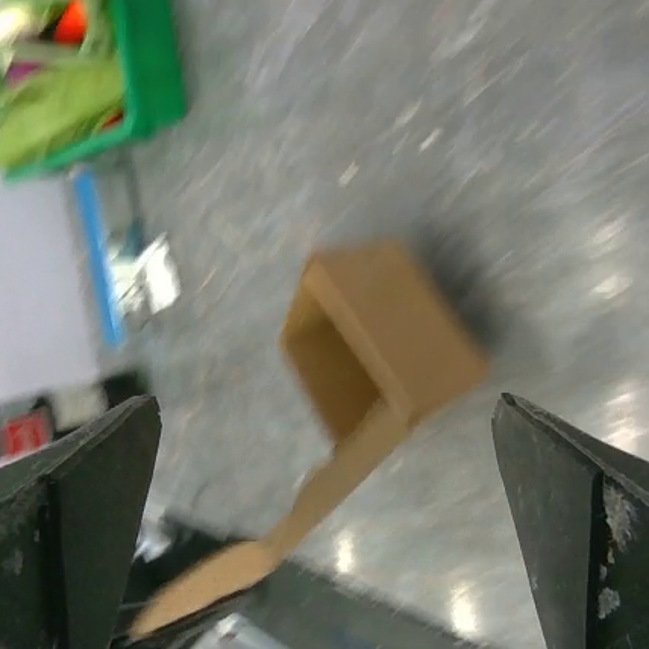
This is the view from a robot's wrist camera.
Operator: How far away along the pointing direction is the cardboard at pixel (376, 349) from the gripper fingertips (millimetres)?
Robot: 105 mm
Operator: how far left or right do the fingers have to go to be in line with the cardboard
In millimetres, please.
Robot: Right: 26 mm
